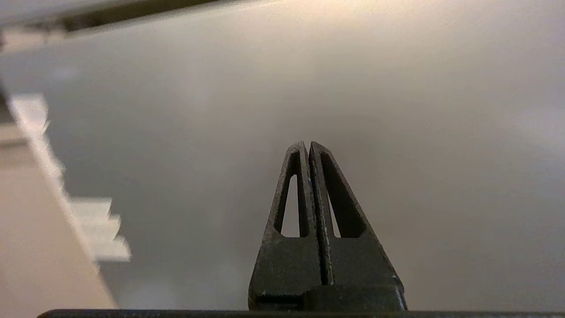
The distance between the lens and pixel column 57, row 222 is 35.1 centimetres.
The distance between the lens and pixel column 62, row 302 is 41.7 centimetres.
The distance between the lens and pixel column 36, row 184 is 32.9 centimetres.
